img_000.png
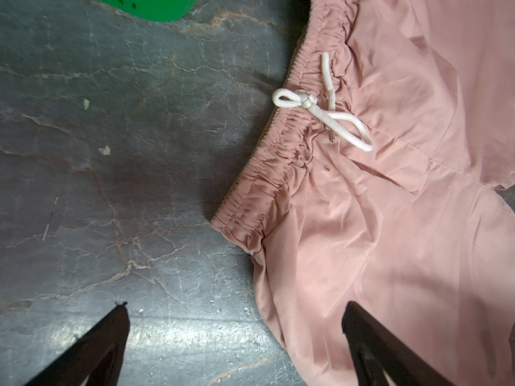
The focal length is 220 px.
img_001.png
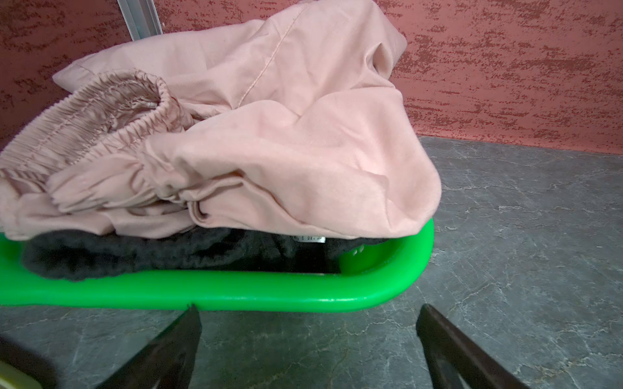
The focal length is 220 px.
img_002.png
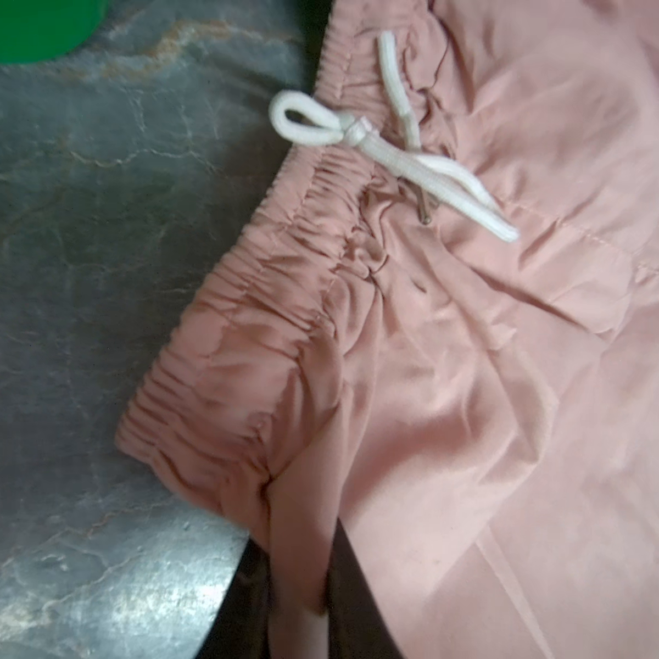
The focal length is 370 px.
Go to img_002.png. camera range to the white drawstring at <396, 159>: 5.3 in
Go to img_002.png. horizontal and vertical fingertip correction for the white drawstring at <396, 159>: right: 1.5 in; up: 3.1 in
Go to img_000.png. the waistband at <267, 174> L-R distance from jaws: right: 1.0 in
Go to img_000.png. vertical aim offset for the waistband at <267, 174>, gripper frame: up: 1.1 in
